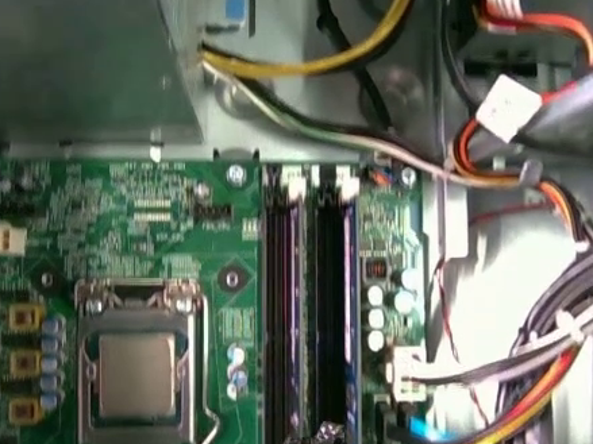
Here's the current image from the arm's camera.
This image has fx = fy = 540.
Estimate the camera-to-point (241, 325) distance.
21.7 cm

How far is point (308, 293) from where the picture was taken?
21.9 cm

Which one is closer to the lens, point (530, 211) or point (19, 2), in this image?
Point (19, 2)

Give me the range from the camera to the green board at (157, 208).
22.0 cm

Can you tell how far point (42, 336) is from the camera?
20.7 cm

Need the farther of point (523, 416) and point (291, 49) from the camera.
Point (291, 49)

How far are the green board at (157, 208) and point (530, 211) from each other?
16.7 cm

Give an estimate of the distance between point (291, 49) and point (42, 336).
16.1 cm

